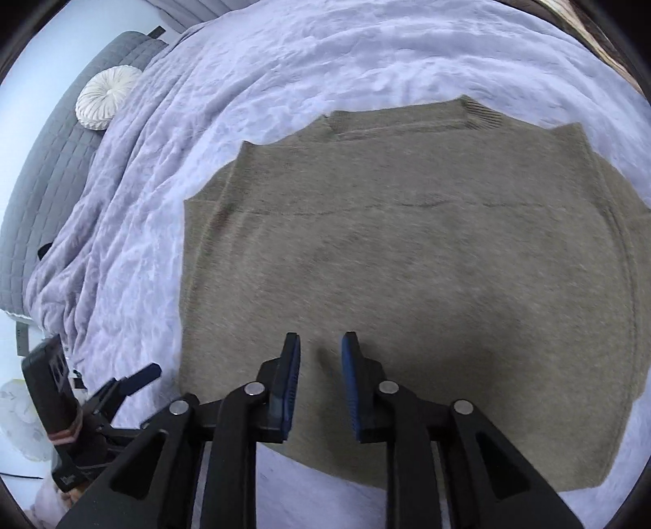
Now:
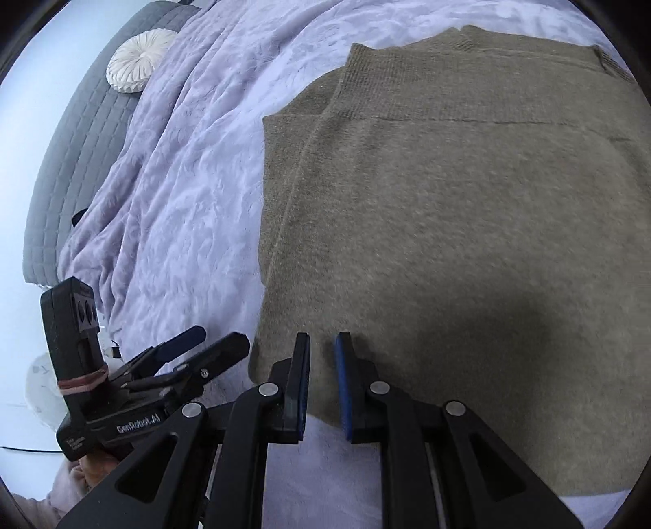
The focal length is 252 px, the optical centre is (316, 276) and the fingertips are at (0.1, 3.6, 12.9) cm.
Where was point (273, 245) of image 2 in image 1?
[185, 302]
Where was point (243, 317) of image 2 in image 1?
[173, 349]
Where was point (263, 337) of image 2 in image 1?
[184, 364]
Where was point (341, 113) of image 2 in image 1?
[227, 207]
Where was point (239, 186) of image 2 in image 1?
[171, 250]
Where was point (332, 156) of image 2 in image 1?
[220, 240]
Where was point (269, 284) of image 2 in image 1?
[183, 328]
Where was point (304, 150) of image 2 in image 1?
[203, 235]
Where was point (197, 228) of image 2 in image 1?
[143, 279]
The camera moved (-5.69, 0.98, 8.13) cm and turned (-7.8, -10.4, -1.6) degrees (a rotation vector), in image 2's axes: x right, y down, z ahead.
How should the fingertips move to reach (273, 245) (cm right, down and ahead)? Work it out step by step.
Same point in image 1: (185, 302)
Lens distortion: too large to triangulate
Depth ~ 17.0 cm
Right of the camera = (x - centre x) * depth / focal length = (273 - 316) * 17.0 / 252 = -2.9 cm
Down from the camera = (y - centre y) * depth / focal length = (245 - 276) * 17.0 / 252 = -2.1 cm
Offset = (right, down, depth) - fingertips = (-2.9, -2.1, 17.0) - (0.1, 3.6, 12.9) = (-3.0, -5.7, 4.1) cm
Between the fingers? no
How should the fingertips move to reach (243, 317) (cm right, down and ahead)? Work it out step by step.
Same point in image 1: (173, 349)
Lens distortion: too large to triangulate
Depth ~ 19.5 cm
Right of the camera ~ -5.9 cm
Down from the camera ~ 3.3 cm
Offset = (right, down, depth) - fingertips = (-5.9, 3.3, 19.5) - (0.1, 3.6, 12.9) = (-6.0, -0.3, 6.6) cm
Between the fingers? no
